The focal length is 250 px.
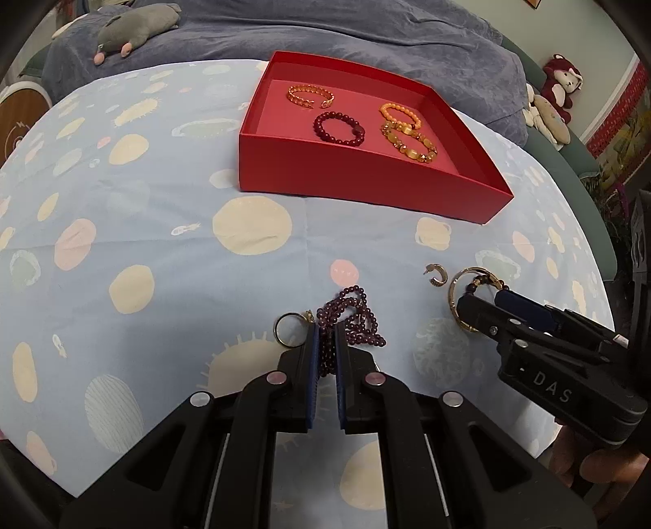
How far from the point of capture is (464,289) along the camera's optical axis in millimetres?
179

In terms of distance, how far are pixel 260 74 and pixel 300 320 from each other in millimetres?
356

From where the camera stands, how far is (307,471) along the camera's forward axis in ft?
0.324

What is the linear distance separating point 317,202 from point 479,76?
4.231 feet

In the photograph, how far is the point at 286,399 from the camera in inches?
2.86

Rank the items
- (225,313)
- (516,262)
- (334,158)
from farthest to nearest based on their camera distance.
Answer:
(516,262) → (334,158) → (225,313)

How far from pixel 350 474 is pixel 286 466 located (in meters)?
0.036

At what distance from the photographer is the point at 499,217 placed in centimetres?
24.5

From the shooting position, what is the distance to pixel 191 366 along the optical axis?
112 millimetres

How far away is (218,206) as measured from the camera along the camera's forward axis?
0.161 meters

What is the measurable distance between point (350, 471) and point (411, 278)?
0.133 metres

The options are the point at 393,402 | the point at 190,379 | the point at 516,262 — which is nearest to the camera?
the point at 393,402

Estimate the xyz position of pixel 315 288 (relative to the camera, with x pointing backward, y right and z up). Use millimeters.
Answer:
(-150, -6, -14)

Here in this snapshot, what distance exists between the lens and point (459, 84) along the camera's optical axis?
2.419 ft

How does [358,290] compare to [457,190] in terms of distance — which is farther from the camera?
[457,190]

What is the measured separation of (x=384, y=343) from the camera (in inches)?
5.61

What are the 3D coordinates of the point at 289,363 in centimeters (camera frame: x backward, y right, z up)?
(-9.3, -1.5, -3.9)

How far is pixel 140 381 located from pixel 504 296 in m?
0.255

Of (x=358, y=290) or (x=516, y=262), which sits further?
(x=516, y=262)

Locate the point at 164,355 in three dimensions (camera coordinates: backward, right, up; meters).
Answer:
(-0.110, -0.088, -0.050)

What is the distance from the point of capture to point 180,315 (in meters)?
0.123

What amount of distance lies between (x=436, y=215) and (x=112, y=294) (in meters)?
0.261

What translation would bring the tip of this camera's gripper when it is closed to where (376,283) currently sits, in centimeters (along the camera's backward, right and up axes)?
(-3.1, 3.3, 2.2)

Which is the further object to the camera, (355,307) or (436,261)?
(436,261)

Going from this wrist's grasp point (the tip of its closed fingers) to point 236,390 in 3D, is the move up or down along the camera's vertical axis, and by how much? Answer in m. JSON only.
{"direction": "down", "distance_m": 0.030}

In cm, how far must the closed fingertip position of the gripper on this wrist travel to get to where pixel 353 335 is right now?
1.9

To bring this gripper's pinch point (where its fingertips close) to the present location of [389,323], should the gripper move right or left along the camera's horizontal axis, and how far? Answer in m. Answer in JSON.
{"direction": "right", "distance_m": 0.040}
